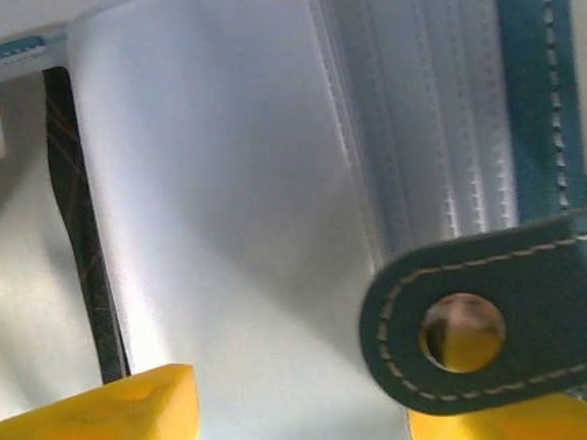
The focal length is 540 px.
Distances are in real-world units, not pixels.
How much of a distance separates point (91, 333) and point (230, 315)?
3.8 cm

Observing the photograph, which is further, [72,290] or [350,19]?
[72,290]

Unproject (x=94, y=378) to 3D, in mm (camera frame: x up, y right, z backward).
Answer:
(-34, -43, -119)

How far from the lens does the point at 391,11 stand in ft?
0.26

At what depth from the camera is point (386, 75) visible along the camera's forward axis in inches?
3.20

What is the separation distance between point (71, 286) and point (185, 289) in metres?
0.03

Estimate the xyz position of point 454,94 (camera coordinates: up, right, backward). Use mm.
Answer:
(19, 24, -80)

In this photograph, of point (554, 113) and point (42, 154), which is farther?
point (42, 154)

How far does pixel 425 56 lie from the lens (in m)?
0.08

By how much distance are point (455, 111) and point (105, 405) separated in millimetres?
67

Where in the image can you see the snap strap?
(510,311)

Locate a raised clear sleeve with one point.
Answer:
(224,202)

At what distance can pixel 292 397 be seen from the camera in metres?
0.10

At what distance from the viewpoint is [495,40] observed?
0.08 meters

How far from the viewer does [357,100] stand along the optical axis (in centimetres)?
8.3

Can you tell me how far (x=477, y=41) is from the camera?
0.08 metres

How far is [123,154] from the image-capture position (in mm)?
95

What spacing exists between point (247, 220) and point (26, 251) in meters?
0.06
